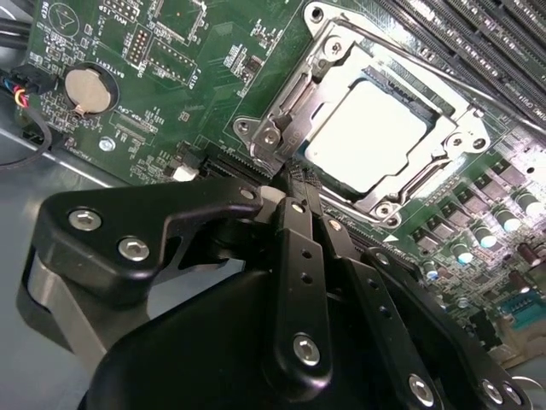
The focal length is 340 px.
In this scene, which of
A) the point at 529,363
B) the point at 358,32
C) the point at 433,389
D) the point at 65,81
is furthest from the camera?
the point at 529,363

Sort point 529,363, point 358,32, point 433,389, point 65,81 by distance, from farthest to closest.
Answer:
point 529,363 → point 65,81 → point 358,32 → point 433,389

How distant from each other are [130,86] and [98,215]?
0.099 m

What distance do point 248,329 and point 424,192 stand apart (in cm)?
13.5

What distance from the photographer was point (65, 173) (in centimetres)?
16.5

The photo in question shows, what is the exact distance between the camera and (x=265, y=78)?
14.5cm

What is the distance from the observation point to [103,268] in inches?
2.52

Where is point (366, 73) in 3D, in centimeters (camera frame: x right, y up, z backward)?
(3.8, 5.2, -13.6)

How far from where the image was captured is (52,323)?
76 millimetres

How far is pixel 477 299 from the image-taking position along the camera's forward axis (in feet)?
0.700

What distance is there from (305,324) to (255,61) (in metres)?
0.112

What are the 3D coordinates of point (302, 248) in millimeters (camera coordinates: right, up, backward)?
(9, -12, -94)

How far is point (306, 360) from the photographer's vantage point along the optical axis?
6.1 centimetres

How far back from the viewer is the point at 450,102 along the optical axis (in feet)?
0.473

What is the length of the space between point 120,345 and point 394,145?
133 millimetres

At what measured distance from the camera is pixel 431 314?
3.82 inches

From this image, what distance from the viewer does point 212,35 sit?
5.40 inches

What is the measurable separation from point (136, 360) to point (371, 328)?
5.0cm

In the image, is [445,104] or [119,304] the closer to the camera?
[119,304]

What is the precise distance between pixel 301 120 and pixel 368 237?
8.1 cm

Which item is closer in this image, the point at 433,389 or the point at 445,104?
the point at 433,389

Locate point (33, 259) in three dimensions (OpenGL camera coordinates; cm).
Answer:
(-5.0, -1.2, -7.0)
